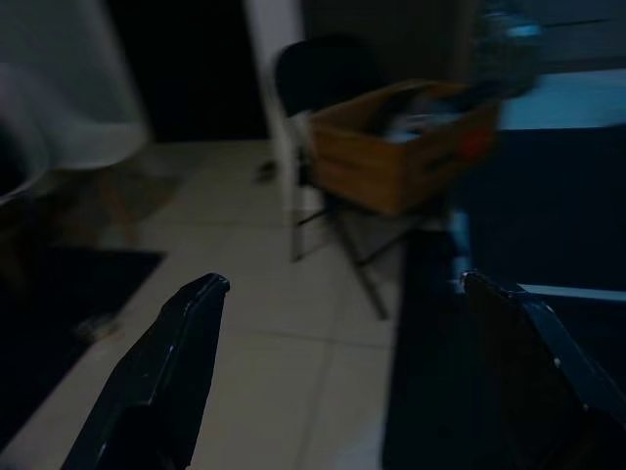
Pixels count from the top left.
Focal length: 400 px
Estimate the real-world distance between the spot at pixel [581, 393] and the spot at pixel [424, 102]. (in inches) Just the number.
41.2

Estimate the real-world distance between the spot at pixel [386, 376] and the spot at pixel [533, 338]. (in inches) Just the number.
39.8

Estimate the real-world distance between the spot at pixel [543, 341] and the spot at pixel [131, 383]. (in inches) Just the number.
2.9

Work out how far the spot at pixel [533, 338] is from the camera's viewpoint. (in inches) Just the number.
3.0

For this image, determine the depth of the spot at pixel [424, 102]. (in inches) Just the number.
40.1

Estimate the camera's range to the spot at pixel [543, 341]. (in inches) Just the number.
2.9

